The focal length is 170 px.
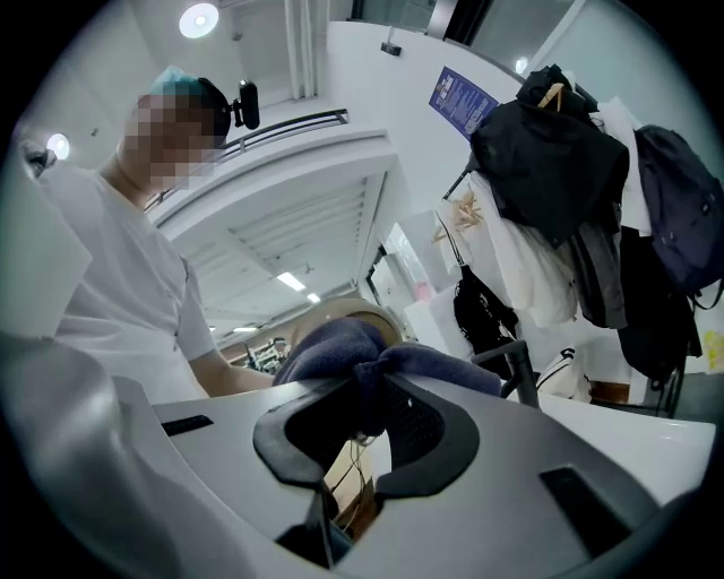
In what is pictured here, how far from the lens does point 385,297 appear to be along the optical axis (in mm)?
2108

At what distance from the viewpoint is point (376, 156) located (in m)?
1.34

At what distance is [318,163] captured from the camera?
1.24m

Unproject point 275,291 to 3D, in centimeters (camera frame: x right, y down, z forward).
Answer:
(-214.5, 8.9, 358.6)

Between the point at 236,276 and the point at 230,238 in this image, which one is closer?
the point at 230,238

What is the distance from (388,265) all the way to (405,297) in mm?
359

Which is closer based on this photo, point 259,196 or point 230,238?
point 259,196

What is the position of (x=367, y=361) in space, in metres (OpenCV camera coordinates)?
(-0.002, 0.044, 0.096)

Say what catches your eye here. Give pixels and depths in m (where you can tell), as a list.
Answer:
- white wall (373, 85)
- cloth (337, 345): 0.097 m
- blue poster (463, 101)

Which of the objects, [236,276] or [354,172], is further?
[236,276]

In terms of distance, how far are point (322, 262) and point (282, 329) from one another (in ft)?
7.74

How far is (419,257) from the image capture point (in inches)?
48.43

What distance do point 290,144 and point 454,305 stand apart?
73.03 inches

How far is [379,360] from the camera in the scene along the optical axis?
97 mm

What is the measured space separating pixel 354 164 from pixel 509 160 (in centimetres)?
134.3

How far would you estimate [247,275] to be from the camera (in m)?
2.50

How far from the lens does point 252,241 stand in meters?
1.94

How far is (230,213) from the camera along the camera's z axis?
1.17 m
